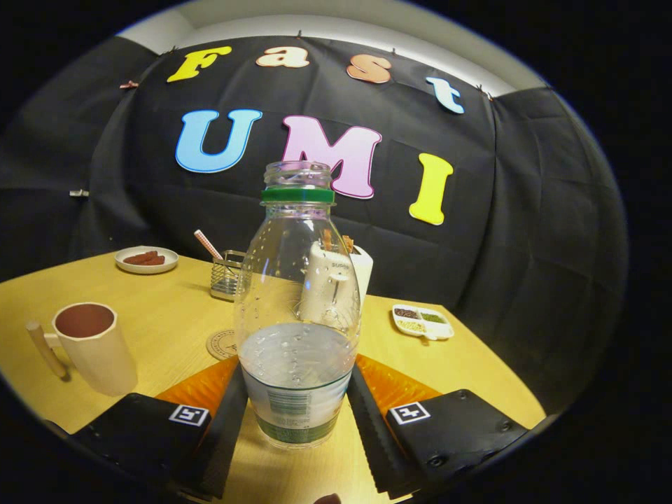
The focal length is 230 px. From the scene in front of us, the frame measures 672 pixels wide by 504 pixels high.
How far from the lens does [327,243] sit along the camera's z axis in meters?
0.095

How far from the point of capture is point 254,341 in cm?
9.0

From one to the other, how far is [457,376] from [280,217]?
41.8 cm

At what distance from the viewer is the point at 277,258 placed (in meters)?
0.089

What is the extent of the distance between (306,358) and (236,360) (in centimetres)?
6.1

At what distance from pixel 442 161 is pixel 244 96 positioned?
78.5 cm

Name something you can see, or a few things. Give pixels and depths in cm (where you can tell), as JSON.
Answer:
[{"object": "round coaster", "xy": [222, 344], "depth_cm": 27.2}, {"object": "striped straw", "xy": [208, 245], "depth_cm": 37.9}, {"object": "worktop", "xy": [173, 315], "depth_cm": 31.0}, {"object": "small wire basket", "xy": [226, 274]}, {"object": "white container", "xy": [334, 281], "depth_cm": 9.5}, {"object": "white plate", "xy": [147, 259], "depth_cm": 48.5}]

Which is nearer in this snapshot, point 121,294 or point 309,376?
point 309,376

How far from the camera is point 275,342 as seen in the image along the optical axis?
8.9cm

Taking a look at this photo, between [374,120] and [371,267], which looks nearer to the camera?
[371,267]

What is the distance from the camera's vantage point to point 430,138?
730 mm

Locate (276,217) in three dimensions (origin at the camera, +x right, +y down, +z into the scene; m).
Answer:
(-0.024, -0.017, 0.093)

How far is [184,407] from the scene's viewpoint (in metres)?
0.056

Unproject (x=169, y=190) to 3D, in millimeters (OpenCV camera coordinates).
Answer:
(-581, -268, 636)

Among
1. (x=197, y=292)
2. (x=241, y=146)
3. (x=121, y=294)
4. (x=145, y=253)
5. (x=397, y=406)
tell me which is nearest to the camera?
(x=397, y=406)

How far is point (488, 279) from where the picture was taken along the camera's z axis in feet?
2.598

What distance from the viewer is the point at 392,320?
512mm

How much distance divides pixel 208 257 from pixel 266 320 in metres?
0.741
